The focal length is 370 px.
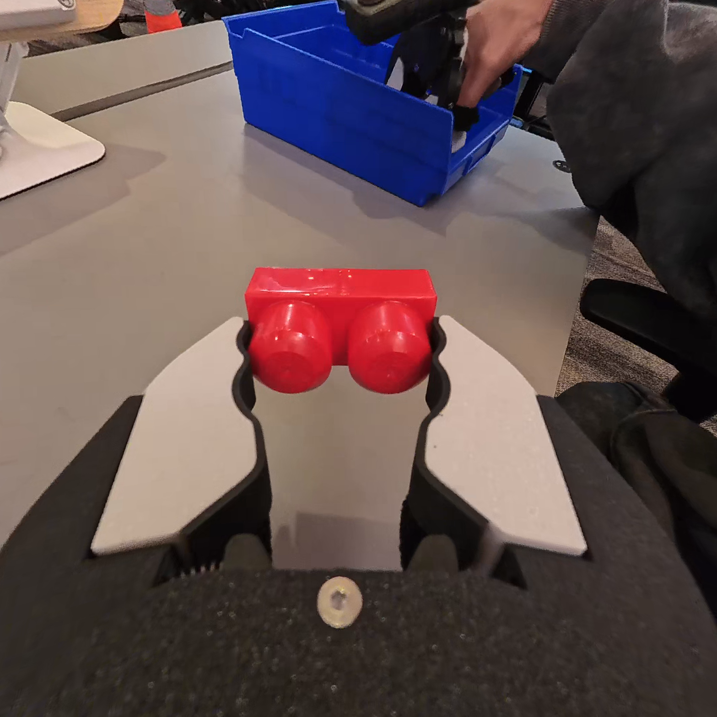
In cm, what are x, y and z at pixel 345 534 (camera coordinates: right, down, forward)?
(-0.8, 9.7, 20.8)

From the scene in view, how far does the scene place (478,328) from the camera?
31.9 centimetres

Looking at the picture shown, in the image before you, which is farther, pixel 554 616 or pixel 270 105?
pixel 270 105

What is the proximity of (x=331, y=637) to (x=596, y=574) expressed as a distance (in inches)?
1.61

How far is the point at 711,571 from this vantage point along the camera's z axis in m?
0.240

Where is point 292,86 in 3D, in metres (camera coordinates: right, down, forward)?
(-0.072, -0.293, 0.383)

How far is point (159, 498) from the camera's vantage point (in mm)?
66

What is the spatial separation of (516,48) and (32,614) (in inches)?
18.32

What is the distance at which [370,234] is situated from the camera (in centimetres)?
36.9

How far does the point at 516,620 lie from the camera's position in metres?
0.049

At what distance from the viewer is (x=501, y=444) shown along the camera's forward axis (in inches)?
3.09

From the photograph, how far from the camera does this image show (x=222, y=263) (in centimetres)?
31.1

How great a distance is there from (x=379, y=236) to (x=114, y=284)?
23.9 cm

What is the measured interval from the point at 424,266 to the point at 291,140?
24.6 centimetres

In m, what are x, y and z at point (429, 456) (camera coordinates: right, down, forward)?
(0.014, 0.020, 0.075)

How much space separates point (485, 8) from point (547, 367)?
0.325 meters

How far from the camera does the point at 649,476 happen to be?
29.5 cm

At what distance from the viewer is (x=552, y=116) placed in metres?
0.345

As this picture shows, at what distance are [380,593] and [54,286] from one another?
12.97 inches

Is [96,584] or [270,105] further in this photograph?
[270,105]
